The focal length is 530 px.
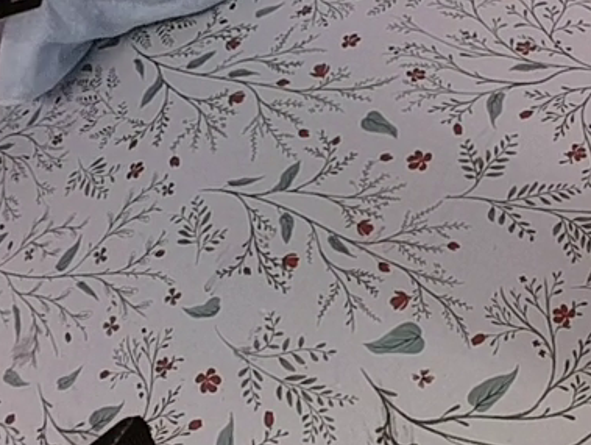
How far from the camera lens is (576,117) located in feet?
1.066

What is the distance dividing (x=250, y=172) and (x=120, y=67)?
233 millimetres

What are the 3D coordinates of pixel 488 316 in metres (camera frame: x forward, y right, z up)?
(0.286, 0.109, -0.055)

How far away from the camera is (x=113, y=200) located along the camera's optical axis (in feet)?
1.401

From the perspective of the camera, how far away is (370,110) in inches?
15.17

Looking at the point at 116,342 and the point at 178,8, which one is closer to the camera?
the point at 116,342

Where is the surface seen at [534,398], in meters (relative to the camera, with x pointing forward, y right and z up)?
(0.255, 0.125, -0.097)

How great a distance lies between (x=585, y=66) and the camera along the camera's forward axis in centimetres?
34.2

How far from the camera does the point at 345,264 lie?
332 mm

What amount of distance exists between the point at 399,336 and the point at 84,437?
226 millimetres

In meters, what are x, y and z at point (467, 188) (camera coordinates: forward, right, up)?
(0.329, 0.110, 0.022)

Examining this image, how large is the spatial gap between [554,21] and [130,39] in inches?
16.90

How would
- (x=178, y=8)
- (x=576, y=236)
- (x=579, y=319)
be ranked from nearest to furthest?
1. (x=579, y=319)
2. (x=576, y=236)
3. (x=178, y=8)

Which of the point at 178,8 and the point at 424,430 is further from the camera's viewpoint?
the point at 178,8

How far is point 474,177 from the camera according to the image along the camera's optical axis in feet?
1.087

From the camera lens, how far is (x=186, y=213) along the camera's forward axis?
0.395m

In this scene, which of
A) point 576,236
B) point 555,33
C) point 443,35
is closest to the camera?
point 576,236

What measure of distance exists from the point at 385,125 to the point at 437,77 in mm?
58

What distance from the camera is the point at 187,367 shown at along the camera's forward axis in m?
0.333

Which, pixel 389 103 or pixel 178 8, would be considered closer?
pixel 389 103

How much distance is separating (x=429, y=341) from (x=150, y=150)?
0.921 feet

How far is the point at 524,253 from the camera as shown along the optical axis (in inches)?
11.64

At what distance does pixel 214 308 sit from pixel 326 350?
0.084 metres
